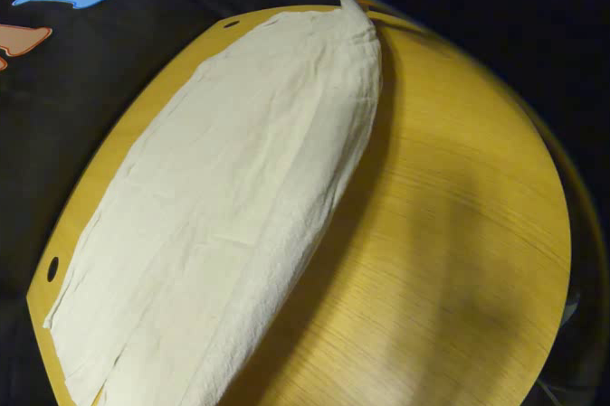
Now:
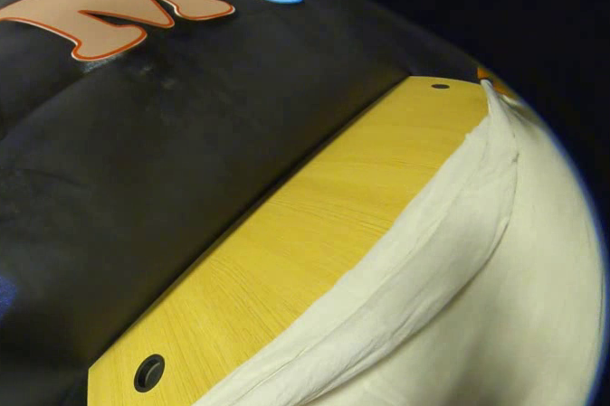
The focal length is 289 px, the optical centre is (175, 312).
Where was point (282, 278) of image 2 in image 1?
[97, 193]
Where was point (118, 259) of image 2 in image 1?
[17, 216]
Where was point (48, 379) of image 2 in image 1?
[6, 306]
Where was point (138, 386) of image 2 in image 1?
[49, 279]
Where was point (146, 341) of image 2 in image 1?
[49, 253]
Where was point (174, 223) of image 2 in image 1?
[41, 186]
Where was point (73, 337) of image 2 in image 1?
[11, 271]
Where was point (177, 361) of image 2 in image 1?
[62, 255]
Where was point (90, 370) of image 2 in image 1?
[26, 293]
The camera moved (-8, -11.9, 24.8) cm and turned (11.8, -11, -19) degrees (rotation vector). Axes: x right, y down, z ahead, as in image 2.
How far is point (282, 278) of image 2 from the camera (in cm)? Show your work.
In image 1: (97, 193)
Lens distortion: too large to triangulate
Depth ~ 26.5 cm
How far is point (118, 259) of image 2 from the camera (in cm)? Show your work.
In image 1: (17, 216)
Lens distortion: too large to triangulate
Depth ~ 37.0 cm
